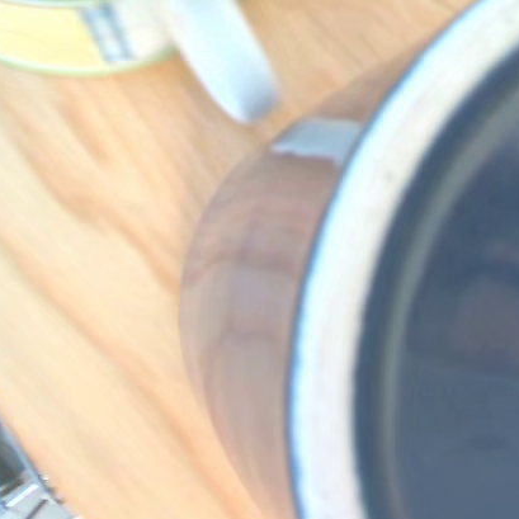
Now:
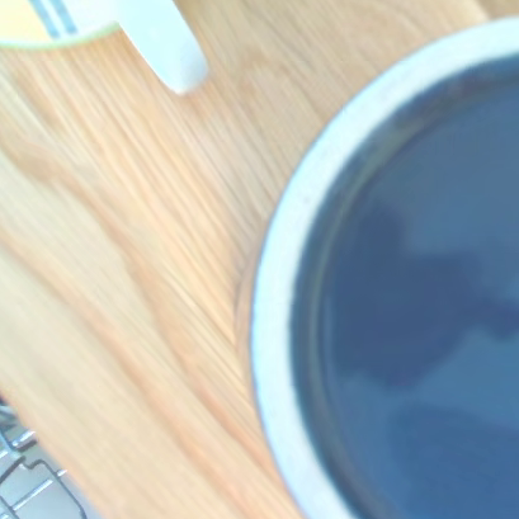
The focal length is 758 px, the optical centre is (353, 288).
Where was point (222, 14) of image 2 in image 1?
[289, 37]
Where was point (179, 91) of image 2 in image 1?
[242, 121]
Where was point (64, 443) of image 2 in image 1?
[108, 513]
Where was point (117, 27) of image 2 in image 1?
[176, 52]
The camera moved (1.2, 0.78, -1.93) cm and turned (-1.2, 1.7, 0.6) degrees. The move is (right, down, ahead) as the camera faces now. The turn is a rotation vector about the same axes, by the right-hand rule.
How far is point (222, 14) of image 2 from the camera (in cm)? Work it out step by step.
In image 1: (289, 37)
Lens distortion: small
Corrected for the turn = (289, 37) rotated by (1.2, -1.7, -0.6) degrees = (263, 19)
Shift in x = 263 − 222 = 41 px
Pixels from centre = 263 − 353 = -90 px
Depth = (focal length × move right − pixels from centre × move ahead) / shift = (758 × 1.2 − (-90) × (-1.93)) / 41 = (909.6 − 173.7) / 41 = 735.9 / 41 = 17.9 cm
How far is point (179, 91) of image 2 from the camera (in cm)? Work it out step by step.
In image 1: (242, 121)
Lens distortion: small
Corrected for the turn = (242, 121) rotated by (1.2, -1.7, -0.6) degrees = (216, 105)
Shift in x = 216 − 179 = 37 px
Pixels from centre = 216 − 353 = -137 px
Depth = (focal length × move right − pixels from centre × move ahead) / shift = (758 × 1.2 − (-137) × (-1.93)) / 37 = (909.6 − 264.41) / 37 = 645.19 / 37 = 17.4 cm
